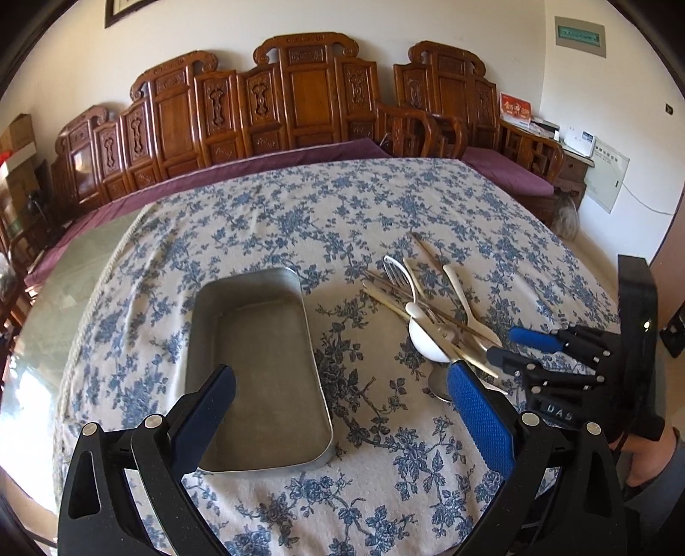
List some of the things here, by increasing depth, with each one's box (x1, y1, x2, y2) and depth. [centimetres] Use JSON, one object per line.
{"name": "blue floral tablecloth", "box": [55, 159, 617, 556], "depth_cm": 18.4}
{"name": "white spoon", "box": [409, 319, 456, 363], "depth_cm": 23.9}
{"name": "metal spoon", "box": [427, 363, 452, 403], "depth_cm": 24.9}
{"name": "white spoon", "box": [443, 264, 503, 350], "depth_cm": 29.0}
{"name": "metal tray", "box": [185, 268, 334, 475], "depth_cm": 29.9}
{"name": "wooden chopstick", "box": [362, 280, 410, 321], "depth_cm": 32.7}
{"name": "metal fork", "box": [383, 255, 418, 302], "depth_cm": 35.7}
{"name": "purple seat cushion", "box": [462, 147, 554, 196], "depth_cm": 88.0}
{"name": "wooden armchair", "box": [394, 41, 563, 225], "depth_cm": 104.0}
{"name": "purple seat cushion", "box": [24, 139, 390, 287], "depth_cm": 108.2}

